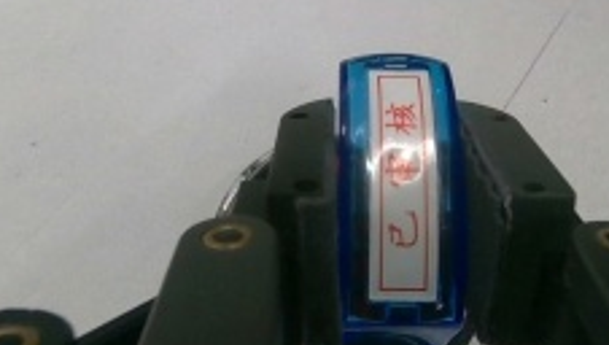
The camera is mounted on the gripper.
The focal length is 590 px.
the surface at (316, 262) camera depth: 8.2 cm.
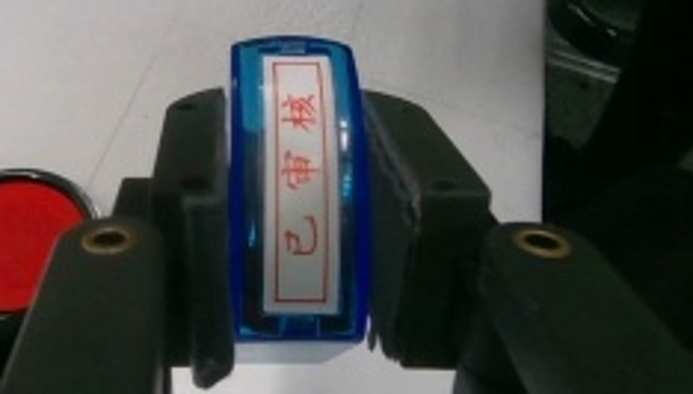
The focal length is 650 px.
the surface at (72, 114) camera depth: 27.8 cm.
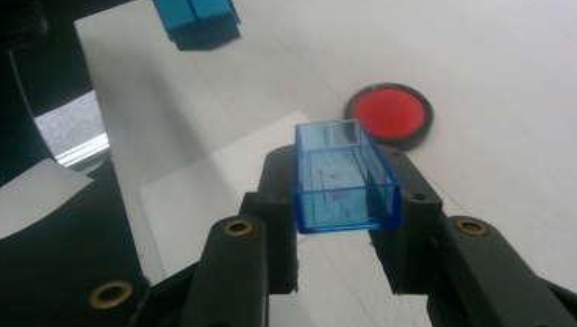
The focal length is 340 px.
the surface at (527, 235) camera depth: 20.1 cm.
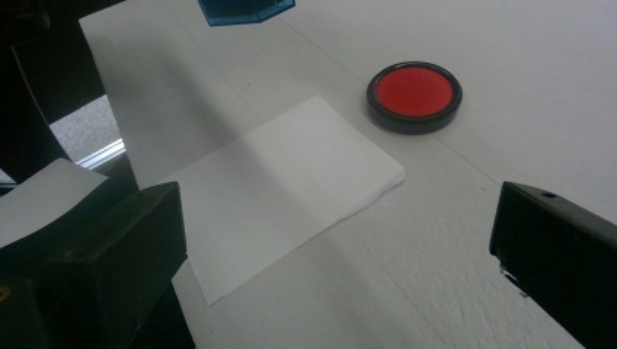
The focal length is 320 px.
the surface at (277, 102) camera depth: 27.1 cm.
